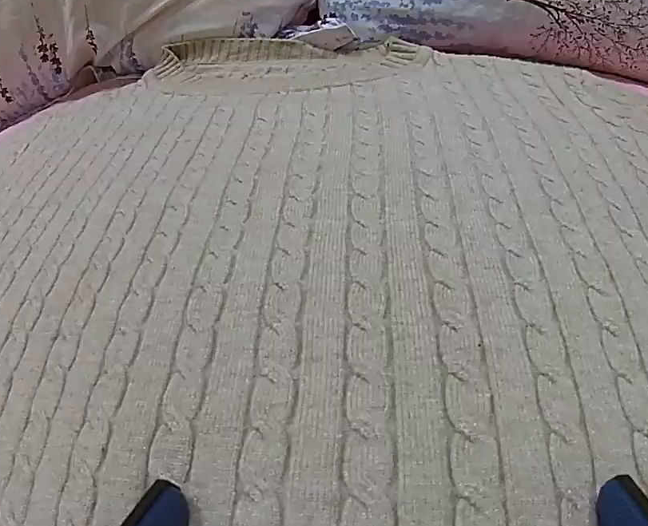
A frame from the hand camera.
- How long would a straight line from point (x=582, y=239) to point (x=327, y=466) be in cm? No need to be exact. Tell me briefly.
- Roughly 13 centimetres in a straight line.
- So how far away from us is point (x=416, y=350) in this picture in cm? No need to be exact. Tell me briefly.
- About 14 centimetres.
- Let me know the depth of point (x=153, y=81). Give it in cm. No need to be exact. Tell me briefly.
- Maybe 37 centimetres.
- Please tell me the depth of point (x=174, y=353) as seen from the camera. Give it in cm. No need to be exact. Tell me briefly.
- It's about 15 centimetres away.
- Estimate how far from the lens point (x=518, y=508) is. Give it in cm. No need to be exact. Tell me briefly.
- Its depth is about 10 centimetres.
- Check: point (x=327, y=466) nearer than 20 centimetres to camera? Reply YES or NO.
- YES
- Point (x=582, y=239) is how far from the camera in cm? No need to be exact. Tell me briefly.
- 17 centimetres or so.
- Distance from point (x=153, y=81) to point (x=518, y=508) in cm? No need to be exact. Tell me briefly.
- The distance is about 39 centimetres.
